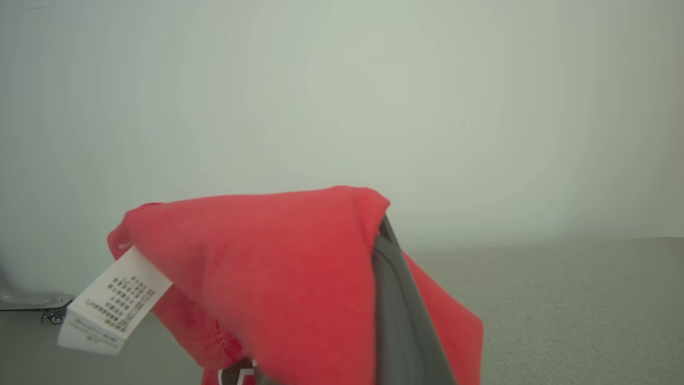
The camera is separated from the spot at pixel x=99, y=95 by 658mm.
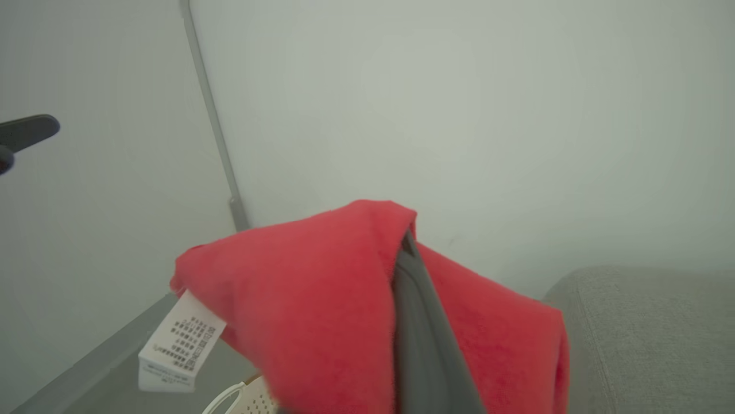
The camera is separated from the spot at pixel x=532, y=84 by 543mm.
